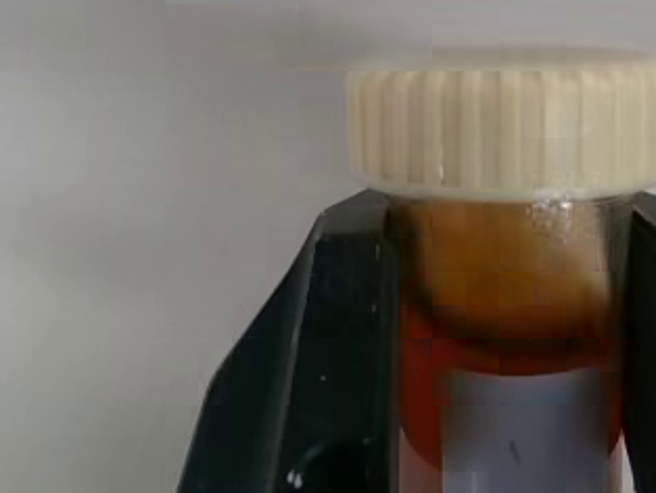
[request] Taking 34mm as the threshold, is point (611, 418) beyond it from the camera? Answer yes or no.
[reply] yes
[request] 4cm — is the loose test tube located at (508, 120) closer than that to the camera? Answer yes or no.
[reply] no
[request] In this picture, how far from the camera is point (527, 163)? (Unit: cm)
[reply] It's 7.6cm away.
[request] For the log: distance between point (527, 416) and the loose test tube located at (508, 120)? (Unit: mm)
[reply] Somewhere around 30mm.
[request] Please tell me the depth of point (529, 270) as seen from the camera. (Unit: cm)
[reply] About 7.9cm from the camera.
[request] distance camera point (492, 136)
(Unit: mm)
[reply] 76mm.
